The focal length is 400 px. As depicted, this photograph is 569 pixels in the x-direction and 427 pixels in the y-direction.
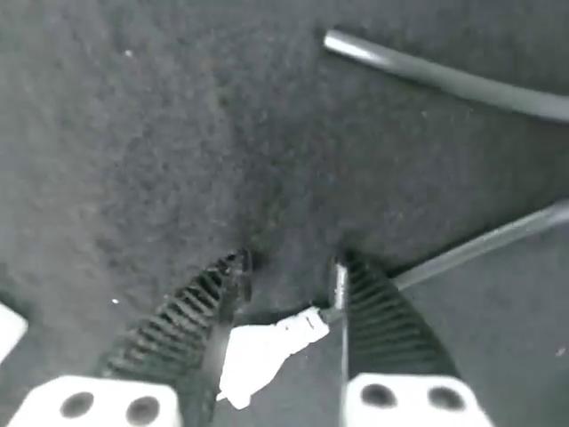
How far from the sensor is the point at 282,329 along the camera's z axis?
13.3cm

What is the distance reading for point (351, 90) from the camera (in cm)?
9.6

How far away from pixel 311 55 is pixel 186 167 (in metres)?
0.043

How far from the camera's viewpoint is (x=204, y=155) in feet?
0.344

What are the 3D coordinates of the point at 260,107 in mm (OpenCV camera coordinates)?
(-4, -24, 98)

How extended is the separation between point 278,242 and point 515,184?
0.217ft

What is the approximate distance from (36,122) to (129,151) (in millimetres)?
24

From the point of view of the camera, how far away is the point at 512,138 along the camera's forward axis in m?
0.103

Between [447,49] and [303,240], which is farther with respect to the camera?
[303,240]

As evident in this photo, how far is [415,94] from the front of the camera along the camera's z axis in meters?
0.098

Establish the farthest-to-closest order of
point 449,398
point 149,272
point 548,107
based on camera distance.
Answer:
1. point 149,272
2. point 548,107
3. point 449,398

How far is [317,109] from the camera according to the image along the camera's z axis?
0.322 feet

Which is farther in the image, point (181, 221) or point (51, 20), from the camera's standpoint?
point (181, 221)

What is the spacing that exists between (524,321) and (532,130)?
65 millimetres

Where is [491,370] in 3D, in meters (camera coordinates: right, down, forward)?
(0.074, 0.057, 0.142)

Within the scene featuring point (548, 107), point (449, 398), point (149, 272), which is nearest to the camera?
point (449, 398)

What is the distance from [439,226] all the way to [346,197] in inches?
1.13

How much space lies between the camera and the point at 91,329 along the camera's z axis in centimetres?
13.7

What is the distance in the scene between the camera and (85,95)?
0.099 m

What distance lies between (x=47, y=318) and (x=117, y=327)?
2.4cm

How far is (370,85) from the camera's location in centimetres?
9.5

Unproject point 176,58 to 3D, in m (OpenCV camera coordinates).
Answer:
(-0.024, -0.034, 0.094)
